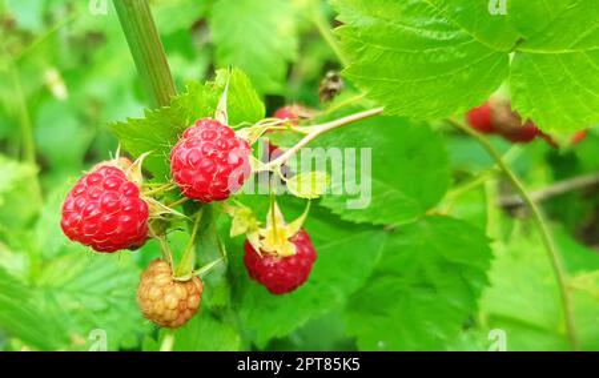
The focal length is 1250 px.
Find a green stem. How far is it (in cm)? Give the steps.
Pixel: (541, 226)
Edge pixels: (453, 120), (578, 349)
Size in the image = sqrt((578 - 453)^2 + (349 - 120)^2) = 261 px
Real size ≈ 6.7 cm
Depth = focal length * real size / size in the image = 1250 * 6.7 / 261 = 32.1 cm
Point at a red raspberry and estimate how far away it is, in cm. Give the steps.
Pixel: (105, 210)
Edge pixels: (71, 189), (145, 238)
Size in the image = sqrt((145 - 71)^2 + (238 - 189)^2) = 89 px
Real size ≈ 1.8 cm
Depth = focal length * real size / size in the image = 1250 * 1.8 / 89 = 25.3 cm
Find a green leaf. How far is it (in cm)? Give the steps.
Pixel: (321, 285)
Edge pixels: (241, 324), (381, 230)
Size in the image = sqrt((381 - 241)^2 + (324 - 230)^2) = 169 px
Real size ≈ 4.2 cm
Depth = focal length * real size / size in the image = 1250 * 4.2 / 169 = 31.1 cm
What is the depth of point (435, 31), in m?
0.278
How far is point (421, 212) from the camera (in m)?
0.324
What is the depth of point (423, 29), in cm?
27.8
